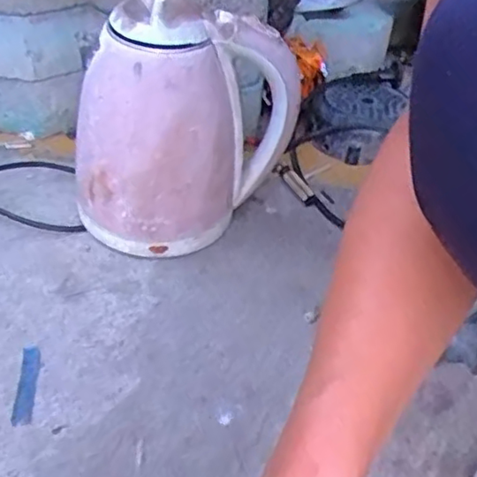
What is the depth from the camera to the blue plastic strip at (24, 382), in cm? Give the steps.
Edges: (34, 346), (20, 424)
Real size across the view ~ 6.3 cm
Apparent size = sqrt((34 - 20)**2 + (424 - 346)**2) = 79 px
Focal length ~ 630 px
Depth = focal length * real size / apparent size = 630 * 6.3 / 79 = 50.2 cm
